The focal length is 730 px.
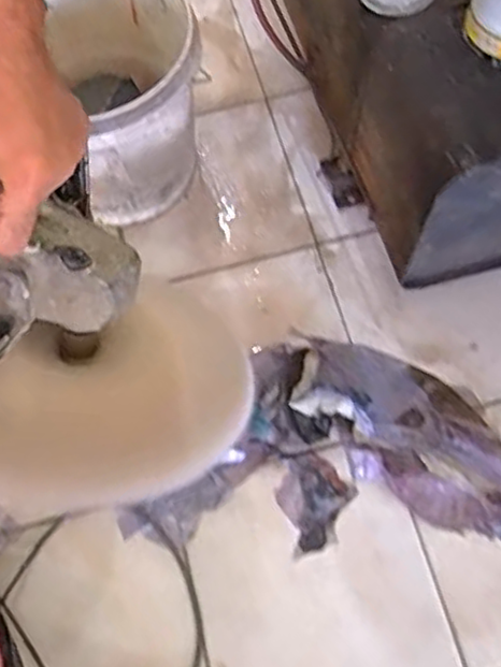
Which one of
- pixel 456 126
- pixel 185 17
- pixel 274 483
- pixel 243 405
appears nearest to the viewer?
pixel 243 405

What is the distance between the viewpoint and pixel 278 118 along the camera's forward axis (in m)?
1.214

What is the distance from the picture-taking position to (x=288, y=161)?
1190mm

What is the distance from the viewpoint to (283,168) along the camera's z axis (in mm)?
1185

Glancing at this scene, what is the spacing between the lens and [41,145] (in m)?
0.374

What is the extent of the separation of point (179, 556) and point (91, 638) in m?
0.141

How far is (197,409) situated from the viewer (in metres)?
0.517

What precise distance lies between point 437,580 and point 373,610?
0.090m

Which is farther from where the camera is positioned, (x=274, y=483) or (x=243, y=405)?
(x=274, y=483)

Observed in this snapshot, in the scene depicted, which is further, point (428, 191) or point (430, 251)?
point (430, 251)

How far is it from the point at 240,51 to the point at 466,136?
25.25 inches

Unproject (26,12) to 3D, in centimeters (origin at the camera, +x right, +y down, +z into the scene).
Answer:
(-12.2, -17.4, 36.7)

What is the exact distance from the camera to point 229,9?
4.255 feet

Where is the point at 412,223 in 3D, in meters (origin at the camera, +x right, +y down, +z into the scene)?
(0.200, -0.137, 0.897)

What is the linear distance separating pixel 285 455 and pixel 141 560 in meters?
0.231

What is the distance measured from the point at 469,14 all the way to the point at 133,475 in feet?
2.051

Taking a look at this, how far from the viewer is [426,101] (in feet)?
2.586

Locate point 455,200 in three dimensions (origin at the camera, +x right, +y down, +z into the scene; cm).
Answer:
(24.2, -15.9, 85.5)

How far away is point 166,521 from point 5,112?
2.424 feet

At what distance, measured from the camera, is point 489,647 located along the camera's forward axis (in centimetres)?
95.9

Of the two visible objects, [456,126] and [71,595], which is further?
[71,595]

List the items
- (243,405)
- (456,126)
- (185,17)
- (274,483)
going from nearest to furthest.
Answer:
(243,405), (456,126), (185,17), (274,483)

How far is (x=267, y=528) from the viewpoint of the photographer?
1008 millimetres
